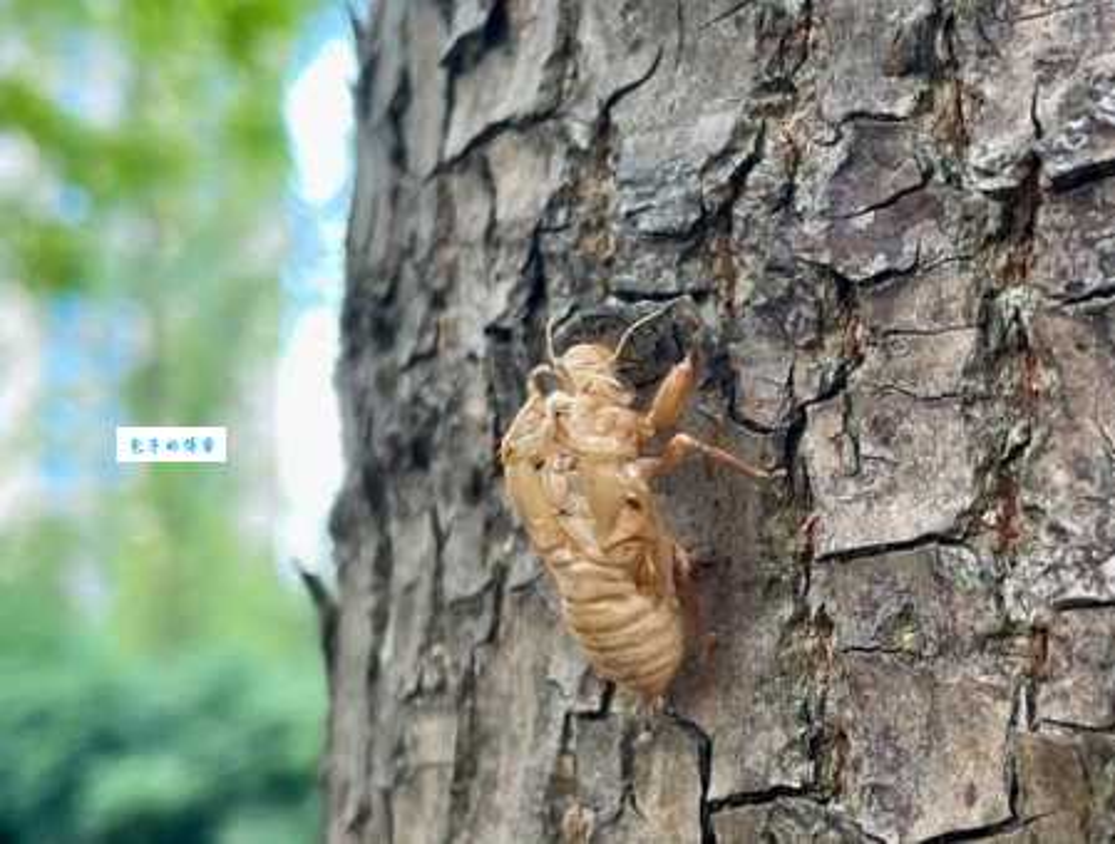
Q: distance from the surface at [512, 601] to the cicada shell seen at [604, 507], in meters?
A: Roughly 0.021m.
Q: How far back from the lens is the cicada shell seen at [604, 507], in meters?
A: 0.225m or so.
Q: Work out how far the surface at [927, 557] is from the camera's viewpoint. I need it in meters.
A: Maybe 0.206m.
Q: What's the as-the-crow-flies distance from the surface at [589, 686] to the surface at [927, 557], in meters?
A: I get 0.038m.
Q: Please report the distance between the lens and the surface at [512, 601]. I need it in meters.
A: Looks like 0.242m.
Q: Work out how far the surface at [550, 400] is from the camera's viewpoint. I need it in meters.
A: The depth is 0.231m.
